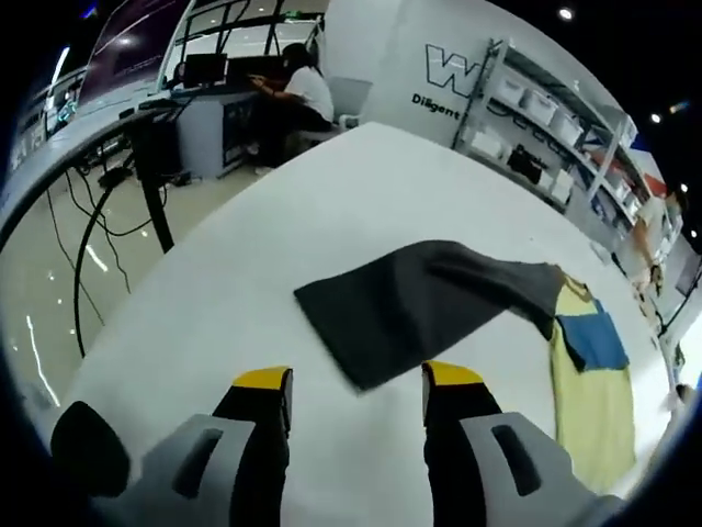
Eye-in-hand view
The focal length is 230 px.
Between the surface at (517, 180) and the desk located at (214, 132), which is further from where the shot was taken?
Answer: surface at (517, 180)
How far from the camera would you say the dark grey sleeve located at (417, 302) is, in cm? Digits only.
Answer: 18.6
Tell me how far into the scene the surface at (352, 253) sits, measured from the camera. [cm] Digits only.
Answer: 22.2
